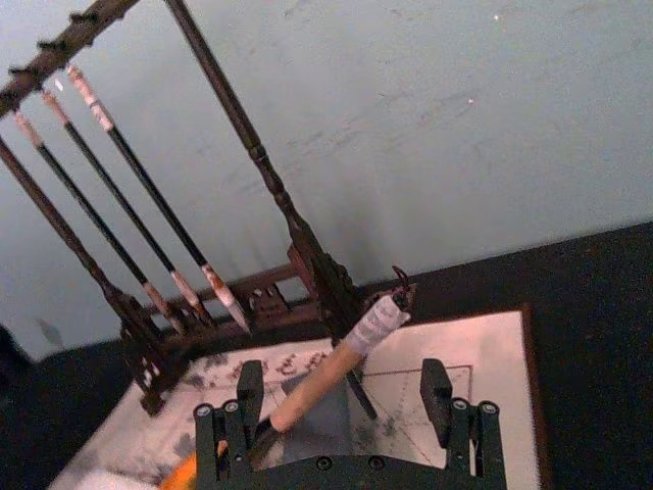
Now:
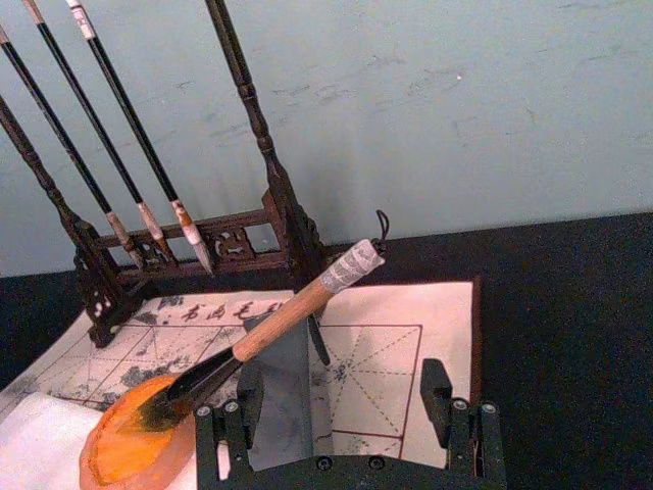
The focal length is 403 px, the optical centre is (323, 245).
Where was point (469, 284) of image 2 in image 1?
[518, 314]
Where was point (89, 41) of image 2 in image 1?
[108, 132]
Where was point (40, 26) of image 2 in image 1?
[66, 125]
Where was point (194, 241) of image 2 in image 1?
[228, 303]
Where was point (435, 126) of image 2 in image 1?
[454, 152]
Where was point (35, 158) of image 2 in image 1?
[76, 242]
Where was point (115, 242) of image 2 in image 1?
[156, 311]
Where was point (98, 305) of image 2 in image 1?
[146, 373]
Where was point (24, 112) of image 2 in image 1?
[66, 197]
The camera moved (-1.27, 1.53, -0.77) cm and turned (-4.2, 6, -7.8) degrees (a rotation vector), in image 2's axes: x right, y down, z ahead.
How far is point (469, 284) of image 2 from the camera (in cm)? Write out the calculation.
Match in image 1: (518, 314)
Lens distortion: small
Corrected for the turn = (518, 314) rotated by (4.2, -6, 7.8) degrees = (458, 303)
Shift in y = 303 − 284 = 19 px
Pixels from centre = 303 − 245 = 58 px
Depth = (focal length × move down − pixels from centre × move ahead) / shift = (403 × 1.53 − 58 × (-0.77)) / 19 = (616.59 − (-44.66)) / 19 = 661.25 / 19 = 34.8 cm
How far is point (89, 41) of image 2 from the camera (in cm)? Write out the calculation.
Match in image 1: (108, 132)
Lens distortion: small
Corrected for the turn = (108, 132) rotated by (4.2, -6, 7.8) degrees = (65, 57)
Shift in x = 65 − 89 = -24 px
Pixels from centre = 65 − 323 = -258 px
Depth = (focal length × move right − pixels from centre × move ahead) / shift = (403 × (-1.27) − (-258) × (-0.77)) / (-24) = (-511.81 − 198.66) / (-24) = -710.47 / (-24) = 29.6 cm
